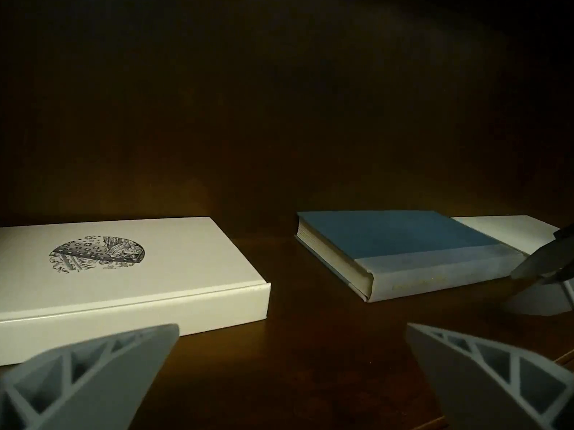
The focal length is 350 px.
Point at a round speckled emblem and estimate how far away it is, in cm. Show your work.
Pixel: (93, 251)
Opposite edges: (49, 256), (143, 248)
Size in pixels = √((143 - 49)² + (256 - 248)²) = 94 px
Actual size ≈ 7.4 cm
Depth = focal length × actual size / size in pixels = 350 × 7.4 / 94 = 27.6 cm
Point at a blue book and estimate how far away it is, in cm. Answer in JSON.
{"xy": [389, 254], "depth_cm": 35.6}
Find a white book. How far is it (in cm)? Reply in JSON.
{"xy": [22, 291], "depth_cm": 21.3}
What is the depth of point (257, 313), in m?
0.275
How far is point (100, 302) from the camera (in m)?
0.218
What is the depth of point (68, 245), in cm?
28.2
